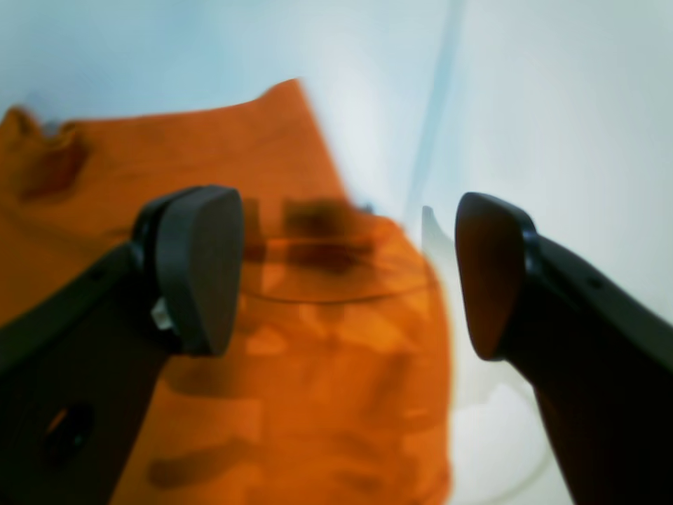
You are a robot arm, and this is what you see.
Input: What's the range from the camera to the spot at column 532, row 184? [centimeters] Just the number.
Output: 16.1
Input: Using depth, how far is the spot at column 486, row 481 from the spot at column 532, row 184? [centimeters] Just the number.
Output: 14.1
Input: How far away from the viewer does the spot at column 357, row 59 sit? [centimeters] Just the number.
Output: 15.6
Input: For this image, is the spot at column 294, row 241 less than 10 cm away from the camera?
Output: no
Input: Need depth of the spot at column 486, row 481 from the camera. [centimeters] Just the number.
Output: 18.3
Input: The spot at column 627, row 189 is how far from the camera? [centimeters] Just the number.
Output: 16.0
